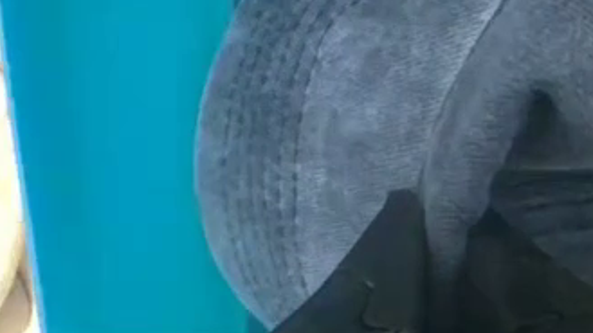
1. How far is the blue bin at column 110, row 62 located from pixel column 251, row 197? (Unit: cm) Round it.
Best guess: 5 cm.
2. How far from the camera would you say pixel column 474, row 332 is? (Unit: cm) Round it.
Roughly 8 cm from the viewpoint.
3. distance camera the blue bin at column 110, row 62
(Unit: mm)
Depth: 139 mm.
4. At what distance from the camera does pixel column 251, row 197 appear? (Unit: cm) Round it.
Approximately 12 cm.
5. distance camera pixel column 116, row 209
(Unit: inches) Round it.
6 in from the camera.
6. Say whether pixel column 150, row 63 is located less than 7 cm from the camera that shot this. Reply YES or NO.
NO
